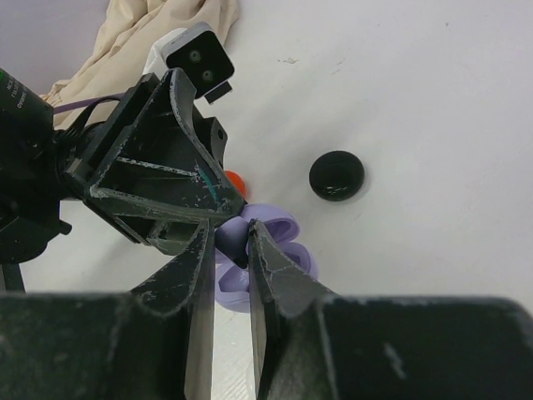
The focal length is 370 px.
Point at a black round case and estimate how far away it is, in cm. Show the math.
Position in the image: (336, 175)
Opposite edges: (309, 176), (364, 176)
Span in pixels = 364 - 309 = 55 px
Physical span ≈ 4.8 cm
Depth = focal length * physical span / span in pixels = 370 * 4.8 / 55 = 32.3 cm
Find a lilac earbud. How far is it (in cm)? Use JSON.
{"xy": [238, 237], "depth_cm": 13.9}
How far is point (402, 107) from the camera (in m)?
0.349
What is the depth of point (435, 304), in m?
0.034
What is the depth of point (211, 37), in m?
0.254
